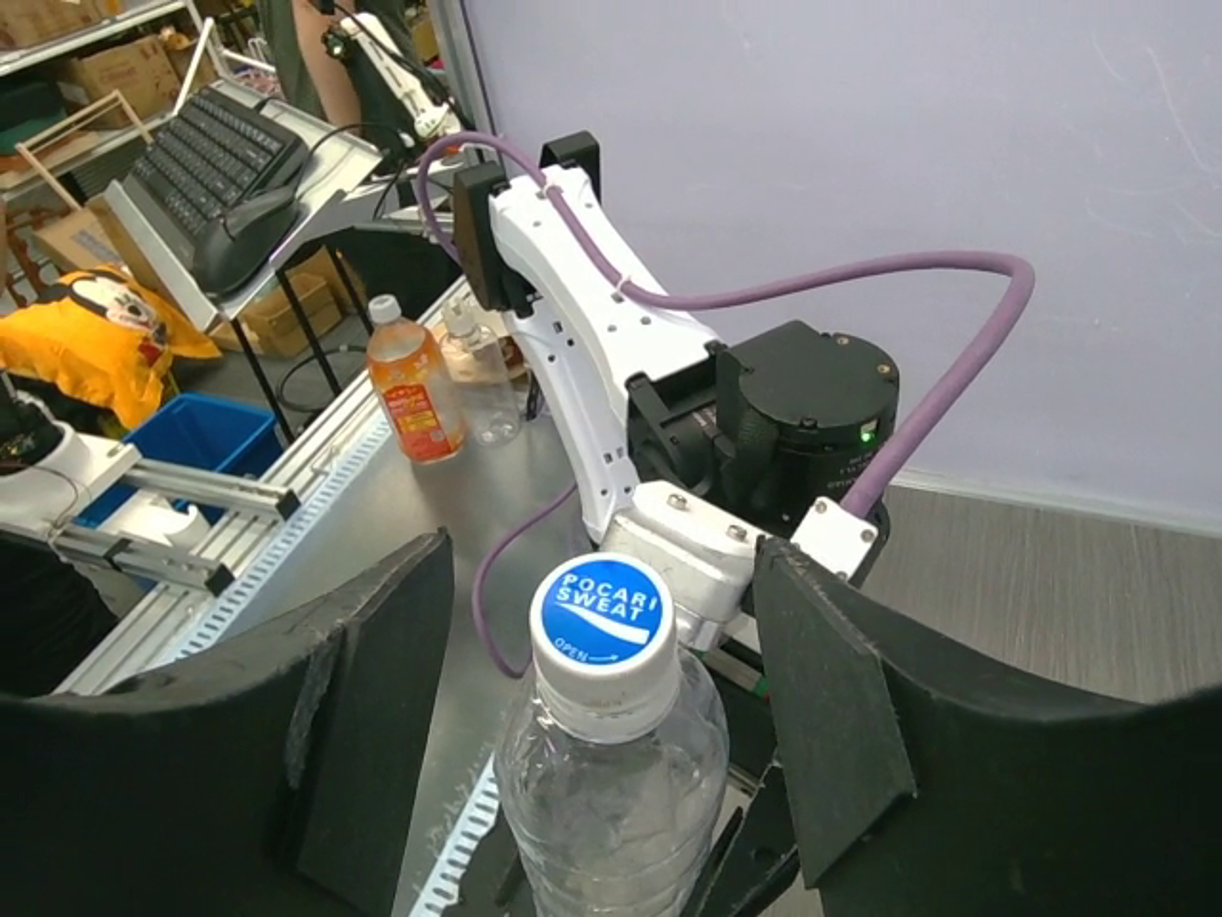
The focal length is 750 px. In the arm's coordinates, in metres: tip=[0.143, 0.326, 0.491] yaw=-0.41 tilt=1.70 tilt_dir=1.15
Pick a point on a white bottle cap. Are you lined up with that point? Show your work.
White bottle cap: at (604, 640)
Spot straight below the gripper: (603, 569)
Offset right in the picture ≈ 0.000 m
Offset up in the picture ≈ -0.016 m
Picture right, in the arm's axes = (cos(yaw), sin(yaw)) = (cos(-0.41), sin(-0.41)) = (0.917, -0.399)
Picture up, in the arm's axes = (-sin(yaw), cos(yaw)) = (0.399, 0.917)
Move = offset right × picture right + offset up × picture up = 0.000 × (0.917, -0.399) + (-0.016) × (0.399, 0.917) = (-0.006, -0.015) m
Target = tip + move = (0.143, 0.326) + (-0.006, -0.015) = (0.137, 0.311) m
Distance to move = √((-0.006)² + (-0.015)²) = 0.016 m
Lined up (within 0.02 m)? 0.016 < 0.02, so yes
